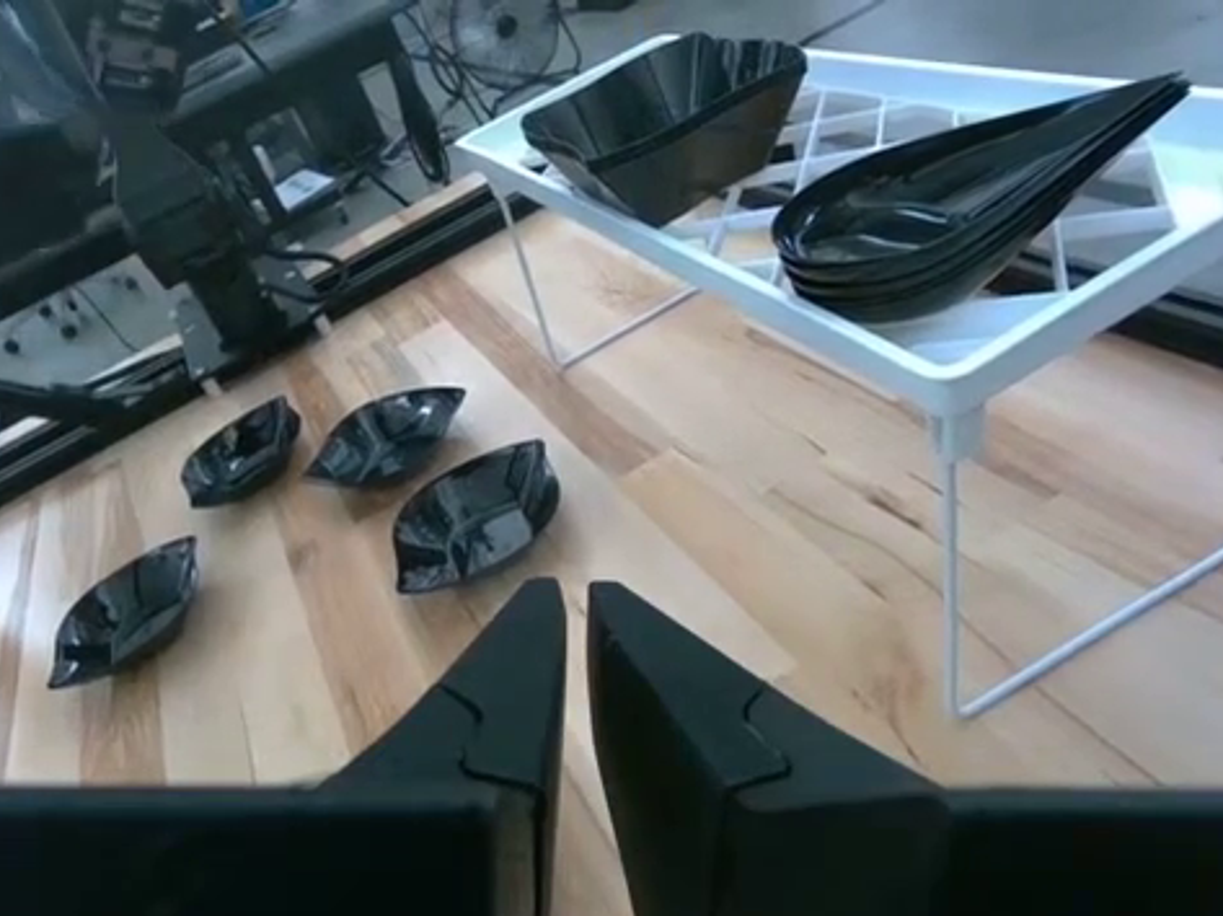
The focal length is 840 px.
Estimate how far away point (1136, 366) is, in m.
0.366
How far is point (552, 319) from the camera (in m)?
0.581
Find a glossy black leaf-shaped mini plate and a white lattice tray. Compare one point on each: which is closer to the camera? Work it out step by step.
Glossy black leaf-shaped mini plate: at (122, 622), depth ≈ 46.6 cm
White lattice tray: at (1208, 190), depth ≈ 22.0 cm
Compare the depths: 22.0 < 46.6
Closer to the camera: white lattice tray
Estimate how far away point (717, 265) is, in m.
0.254
